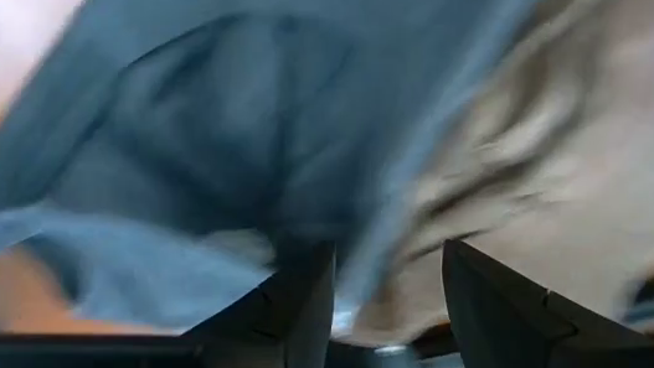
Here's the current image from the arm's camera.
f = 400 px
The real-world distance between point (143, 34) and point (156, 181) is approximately 7.8 centimetres.
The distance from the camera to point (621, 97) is 18.7 centimetres.
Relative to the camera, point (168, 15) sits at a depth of 20.2 centimetres.
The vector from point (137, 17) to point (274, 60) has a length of 6.9 centimetres.
